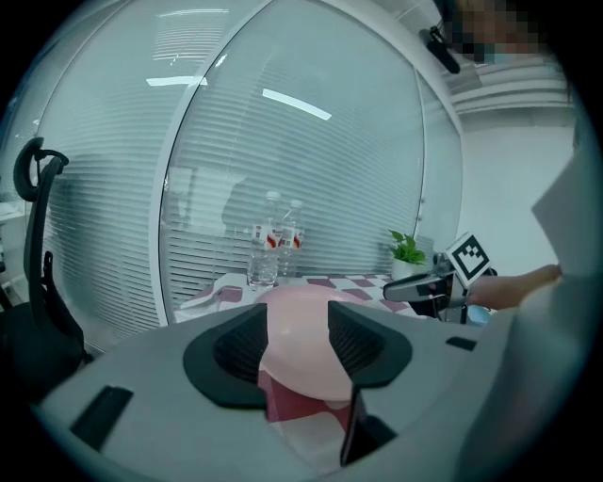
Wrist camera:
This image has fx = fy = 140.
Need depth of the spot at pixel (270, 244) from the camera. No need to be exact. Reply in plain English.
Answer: The spot at pixel (270, 244) has a depth from the camera of 29 centimetres.
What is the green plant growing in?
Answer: A white pot
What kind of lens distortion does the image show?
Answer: Fisheye, with dark rounded corners
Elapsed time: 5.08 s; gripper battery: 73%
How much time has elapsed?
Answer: 5.08 s
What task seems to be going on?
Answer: Handling tableware at a table
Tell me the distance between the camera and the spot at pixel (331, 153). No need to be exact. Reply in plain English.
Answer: From where the picture was taken, the spot at pixel (331, 153) is about 43 centimetres away.
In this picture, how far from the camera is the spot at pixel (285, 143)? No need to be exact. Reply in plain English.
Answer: From where the picture was taken, the spot at pixel (285, 143) is about 38 centimetres away.
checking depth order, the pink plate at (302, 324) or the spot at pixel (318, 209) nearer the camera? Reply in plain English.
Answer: The pink plate at (302, 324) and the spot at pixel (318, 209) differ in depth, and the closer of them is the pink plate at (302, 324).
